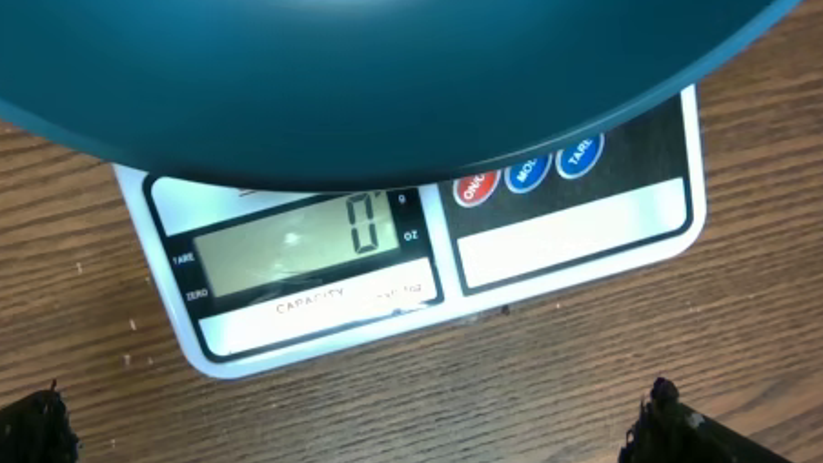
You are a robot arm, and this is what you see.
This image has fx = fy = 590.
Taking depth into account, the blue bowl at x=250, y=37 and the display at x=335, y=232 are fifty-five millimetres apart.
The display has a width of seventeen millimetres.
The true length of the display, not its pixel size, is fifty-two millimetres.
Given the blue bowl and the display, the farther one from the lens is the display.
The scale appears at a camera distance of one hundred sixty millimetres.
